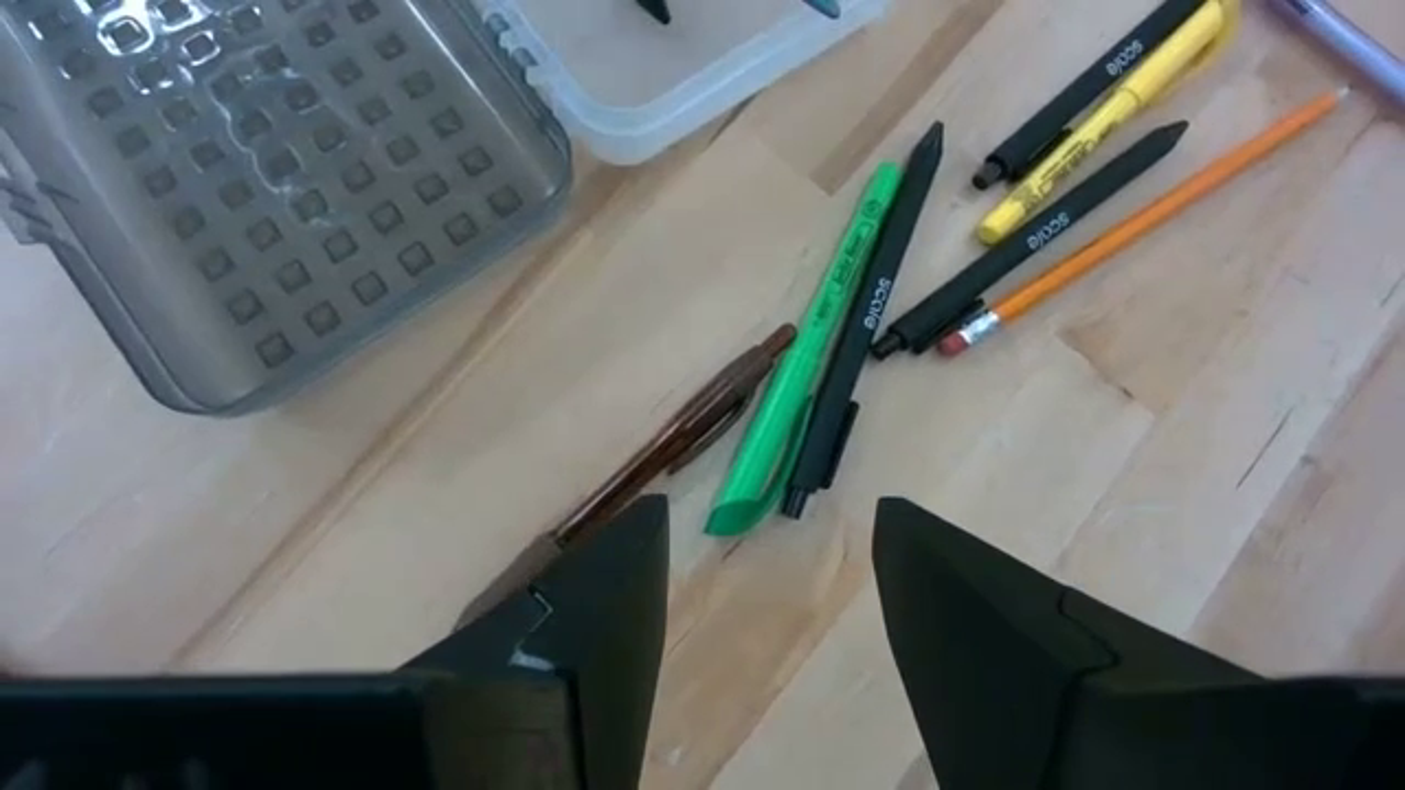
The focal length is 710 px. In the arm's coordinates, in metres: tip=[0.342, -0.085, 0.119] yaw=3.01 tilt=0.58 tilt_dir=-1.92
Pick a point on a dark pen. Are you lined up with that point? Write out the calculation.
Dark pen: pixel (837, 409)
Where the gripper would land: (689, 542)
Gap right in the picture ≈ 0.046 m
Gap up in the picture ≈ 0.042 m
Picture right, in the arm's axes = (cos(yaw), sin(yaw)) = (cos(3.01), sin(3.01)) = (-0.991, 0.131)
Picture up, in the arm's axes = (-sin(yaw), cos(yaw)) = (-0.131, -0.991)
Move = gap right × picture right + gap up × picture up = 0.046 × (-0.991, 0.131) + 0.042 × (-0.131, -0.991) = (-0.051, -0.036) m
Target = tip + move = (0.342, -0.085) + (-0.051, -0.036) = (0.291, -0.121) m
Length of the move = √((-0.051)² + (-0.036)²) = 0.062 m
Lined up (within 0.02 m)? 0.062 ≥ 0.02, so no
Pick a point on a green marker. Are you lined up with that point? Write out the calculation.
Green marker: pixel (754, 486)
Where the gripper would land: (689, 542)
Gap right in the picture ≈ 0.018 m
Gap up in the picture ≈ 0.017 m
Picture right, in the arm's axes = (cos(yaw), sin(yaw)) = (cos(3.01), sin(3.01)) = (-0.991, 0.131)
Picture up, in the arm's axes = (-sin(yaw), cos(yaw)) = (-0.131, -0.991)
Move = gap right × picture right + gap up × picture up = 0.018 × (-0.991, 0.131) + 0.017 × (-0.131, -0.991) = (-0.020, -0.014) m
Target = tip + move = (0.342, -0.085) + (-0.020, -0.014) = (0.322, -0.099) m
Length of the move = √((-0.020)² + (-0.014)²) = 0.024 m
Lined up (within 0.02 m)? 0.024 ≥ 0.02, so no
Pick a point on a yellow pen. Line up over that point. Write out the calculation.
Yellow pen: pixel (1173, 58)
Where the gripper would land: (689, 542)
Gap right in the picture ≈ 0.173 m
Gap up in the picture ≈ 0.173 m
Picture right, in the arm's axes = (cos(yaw), sin(yaw)) = (cos(3.01), sin(3.01)) = (-0.991, 0.131)
Picture up, in the arm's axes = (-sin(yaw), cos(yaw)) = (-0.131, -0.991)
Move = gap right × picture right + gap up × picture up = 0.173 × (-0.991, 0.131) + 0.173 × (-0.131, -0.991) = (-0.194, -0.149) m
Target = tip + move = (0.342, -0.085) + (-0.194, -0.149) = (0.148, -0.234) m
Length of the move = √((-0.194)² + (-0.149)²) = 0.245 m
Already lined up (within 0.02 m)? 0.245 ≥ 0.02, so no
